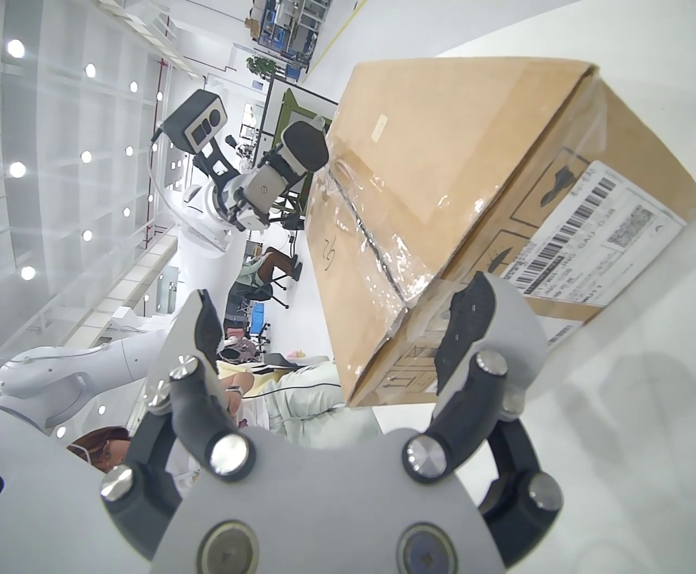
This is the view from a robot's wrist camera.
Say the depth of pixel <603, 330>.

Approximately 17.5 cm.

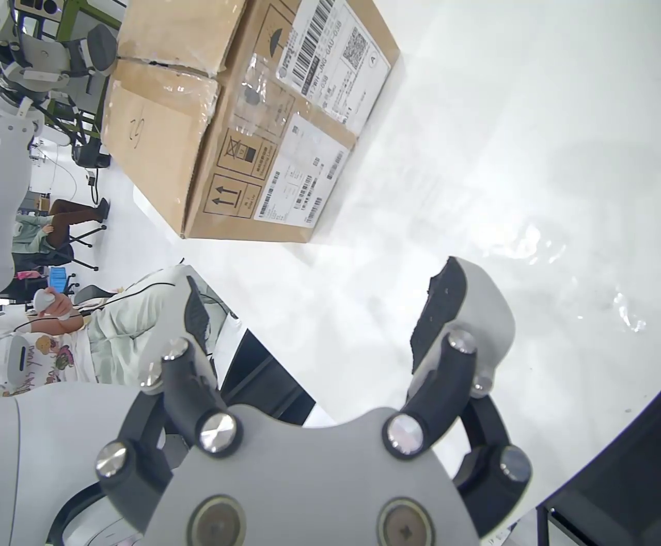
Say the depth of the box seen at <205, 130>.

Approximately 17.3 cm.

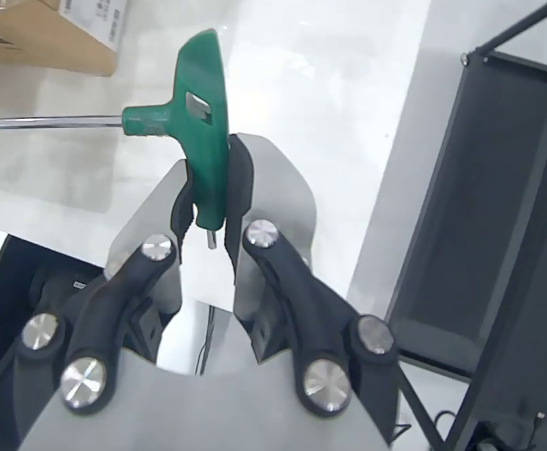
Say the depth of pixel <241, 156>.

Approximately 10.7 cm.

